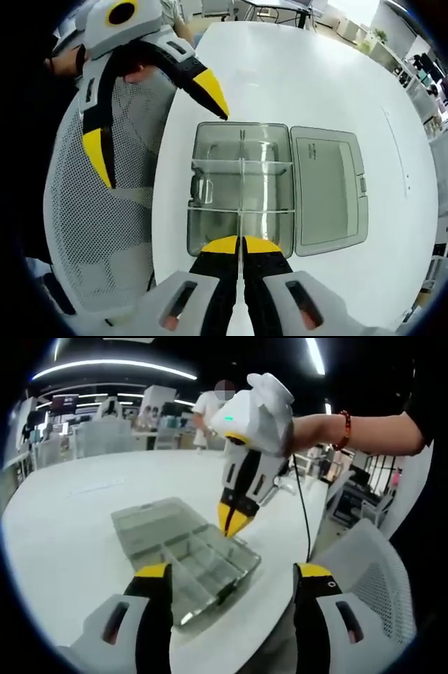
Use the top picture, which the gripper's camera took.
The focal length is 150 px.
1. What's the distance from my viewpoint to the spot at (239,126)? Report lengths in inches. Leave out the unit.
7
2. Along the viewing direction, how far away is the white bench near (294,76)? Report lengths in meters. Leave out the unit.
0.27
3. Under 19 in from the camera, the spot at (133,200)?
yes
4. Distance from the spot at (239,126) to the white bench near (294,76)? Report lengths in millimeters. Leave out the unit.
218
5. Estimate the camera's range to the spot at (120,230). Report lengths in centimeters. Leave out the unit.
16
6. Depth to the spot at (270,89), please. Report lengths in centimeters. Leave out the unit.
25
